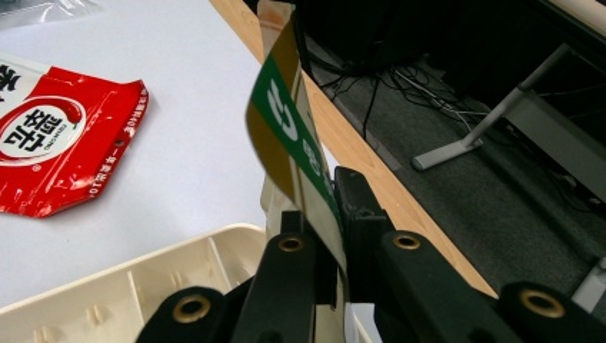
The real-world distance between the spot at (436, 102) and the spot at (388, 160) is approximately 0.66m.
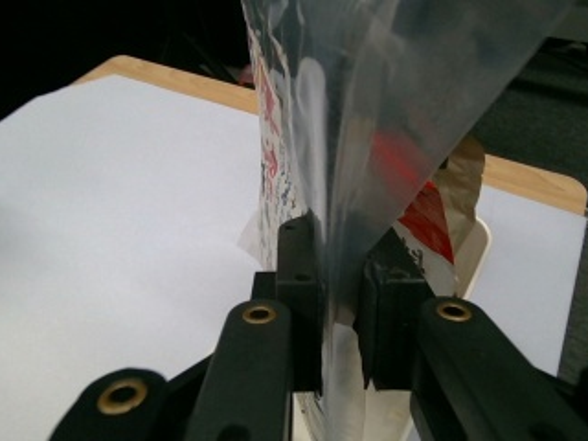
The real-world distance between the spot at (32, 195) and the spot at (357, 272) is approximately 0.53m.
